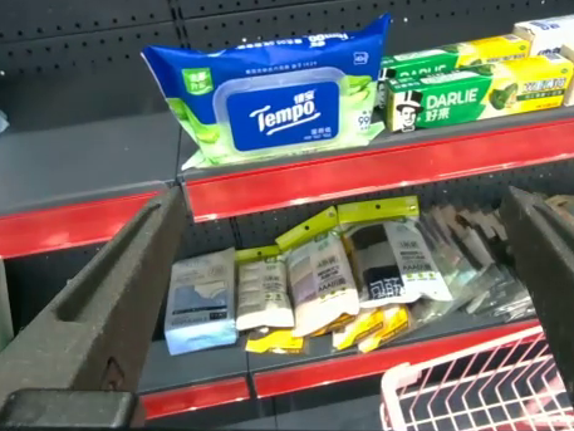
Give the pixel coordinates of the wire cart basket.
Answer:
(475, 386)

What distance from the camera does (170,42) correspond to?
602 mm

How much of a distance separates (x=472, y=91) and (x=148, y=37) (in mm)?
449

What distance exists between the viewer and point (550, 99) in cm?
40.6

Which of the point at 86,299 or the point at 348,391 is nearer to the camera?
the point at 86,299

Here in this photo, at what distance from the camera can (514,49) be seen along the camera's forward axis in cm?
42.9

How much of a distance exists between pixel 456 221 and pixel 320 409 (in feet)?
1.801

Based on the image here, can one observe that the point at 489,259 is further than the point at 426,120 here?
Yes

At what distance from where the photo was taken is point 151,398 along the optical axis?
69.1 centimetres

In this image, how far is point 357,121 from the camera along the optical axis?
1.206 ft

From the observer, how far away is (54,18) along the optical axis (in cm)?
57.5

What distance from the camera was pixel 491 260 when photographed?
70.5cm

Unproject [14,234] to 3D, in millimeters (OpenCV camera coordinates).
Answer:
(-255, 18, 401)

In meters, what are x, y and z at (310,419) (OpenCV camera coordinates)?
(0.057, 0.482, 0.978)

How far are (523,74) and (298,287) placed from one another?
1.582 feet

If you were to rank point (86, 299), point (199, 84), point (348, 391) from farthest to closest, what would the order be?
1. point (348, 391)
2. point (199, 84)
3. point (86, 299)

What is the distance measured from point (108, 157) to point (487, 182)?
0.710 m

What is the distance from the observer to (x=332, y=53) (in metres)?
0.326
